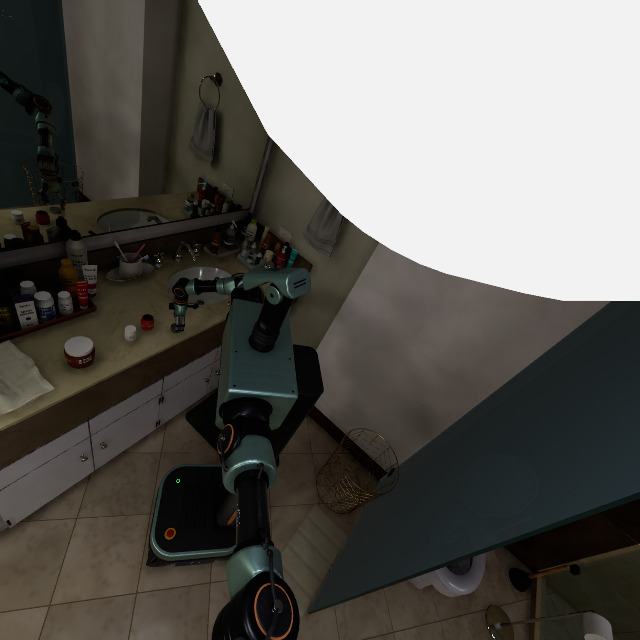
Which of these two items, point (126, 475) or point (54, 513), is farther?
point (126, 475)

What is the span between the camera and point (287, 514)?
6.648 feet

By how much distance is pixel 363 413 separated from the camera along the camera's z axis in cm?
226.8

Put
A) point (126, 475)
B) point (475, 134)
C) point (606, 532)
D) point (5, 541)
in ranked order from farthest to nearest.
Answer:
point (606, 532)
point (126, 475)
point (5, 541)
point (475, 134)

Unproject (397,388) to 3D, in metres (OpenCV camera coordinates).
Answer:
(0.482, 0.426, 2.024)

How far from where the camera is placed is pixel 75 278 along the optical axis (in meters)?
1.462

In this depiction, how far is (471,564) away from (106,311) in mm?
2446

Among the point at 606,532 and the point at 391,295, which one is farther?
the point at 606,532

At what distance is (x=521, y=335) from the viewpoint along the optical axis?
1.514m

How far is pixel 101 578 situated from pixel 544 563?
2774mm

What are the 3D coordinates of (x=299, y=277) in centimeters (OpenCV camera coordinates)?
(-4.4, -9.2, 70.1)

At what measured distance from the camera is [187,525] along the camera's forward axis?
1586 mm

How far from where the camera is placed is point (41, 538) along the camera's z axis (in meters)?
1.542

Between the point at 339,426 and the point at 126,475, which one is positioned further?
the point at 339,426

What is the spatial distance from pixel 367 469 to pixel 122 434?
1.662m

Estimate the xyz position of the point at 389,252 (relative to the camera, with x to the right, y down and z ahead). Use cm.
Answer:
(36.6, -35.6, 171.5)

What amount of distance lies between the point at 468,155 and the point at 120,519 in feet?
7.360

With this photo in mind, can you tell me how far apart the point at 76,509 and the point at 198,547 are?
0.688m

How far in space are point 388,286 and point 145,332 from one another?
1.257m

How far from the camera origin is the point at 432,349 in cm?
179.2

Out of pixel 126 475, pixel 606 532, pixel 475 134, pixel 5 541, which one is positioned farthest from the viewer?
pixel 606 532

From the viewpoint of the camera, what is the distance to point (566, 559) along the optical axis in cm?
219.5

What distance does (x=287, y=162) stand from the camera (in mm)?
2135
